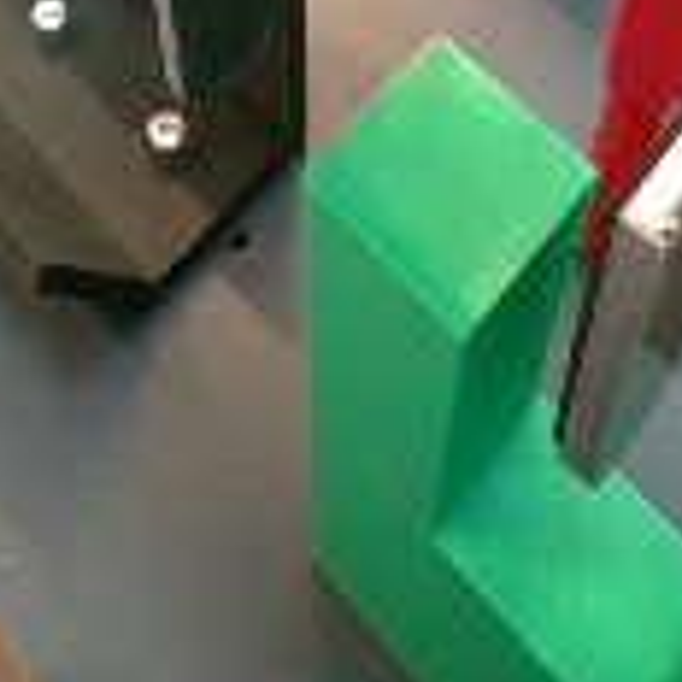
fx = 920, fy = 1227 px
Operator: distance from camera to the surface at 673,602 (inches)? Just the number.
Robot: 6.0
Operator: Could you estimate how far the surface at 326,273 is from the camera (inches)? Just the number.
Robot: 5.4
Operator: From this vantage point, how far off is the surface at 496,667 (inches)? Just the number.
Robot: 6.4
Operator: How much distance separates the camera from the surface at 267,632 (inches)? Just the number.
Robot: 8.1
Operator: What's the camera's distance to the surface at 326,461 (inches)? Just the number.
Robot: 6.9
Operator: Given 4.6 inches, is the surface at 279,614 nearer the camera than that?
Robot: no
